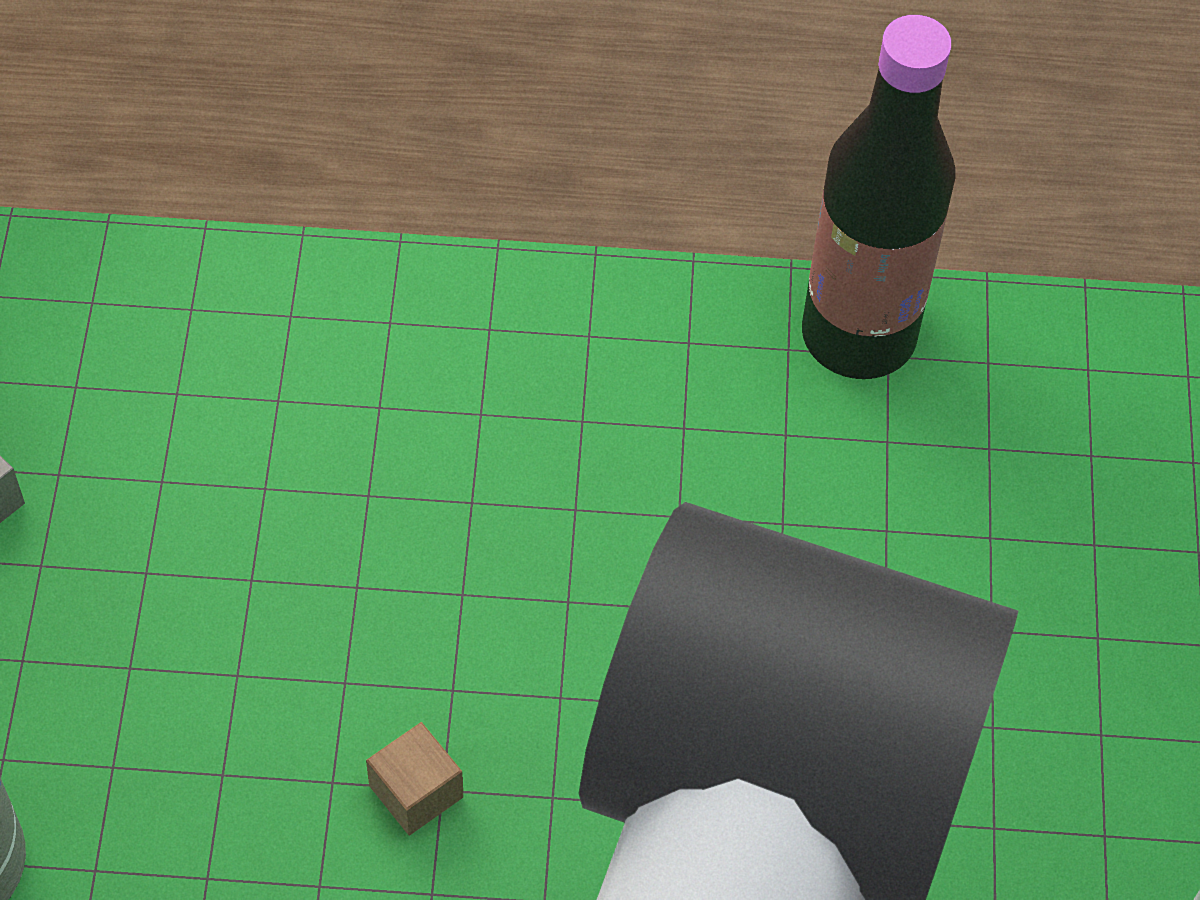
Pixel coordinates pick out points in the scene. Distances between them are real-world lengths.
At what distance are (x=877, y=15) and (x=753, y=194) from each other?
0.261 meters

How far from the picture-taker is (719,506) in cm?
131.0

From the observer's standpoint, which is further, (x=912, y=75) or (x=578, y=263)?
(x=578, y=263)

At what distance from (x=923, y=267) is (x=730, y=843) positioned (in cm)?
56.5

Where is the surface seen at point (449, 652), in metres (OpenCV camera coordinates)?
(-0.072, 0.096, 1.265)

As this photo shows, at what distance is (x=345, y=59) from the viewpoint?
2.631 m

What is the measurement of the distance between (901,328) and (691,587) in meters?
0.565

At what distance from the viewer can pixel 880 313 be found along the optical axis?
1.298 m

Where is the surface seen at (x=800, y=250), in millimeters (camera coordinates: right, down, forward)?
(191, -190, 2527)

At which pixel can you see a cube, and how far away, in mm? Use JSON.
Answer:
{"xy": [415, 778], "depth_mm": 1198}

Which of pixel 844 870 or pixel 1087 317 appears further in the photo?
pixel 1087 317

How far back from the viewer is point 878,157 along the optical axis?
1212 millimetres

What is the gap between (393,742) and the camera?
3.959ft

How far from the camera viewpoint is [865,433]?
52.48 inches

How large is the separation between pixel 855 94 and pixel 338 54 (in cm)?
51.4

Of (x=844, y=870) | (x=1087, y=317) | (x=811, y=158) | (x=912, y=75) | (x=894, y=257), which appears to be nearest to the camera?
(x=844, y=870)

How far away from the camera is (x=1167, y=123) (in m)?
2.615

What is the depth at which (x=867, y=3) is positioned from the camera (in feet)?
8.805
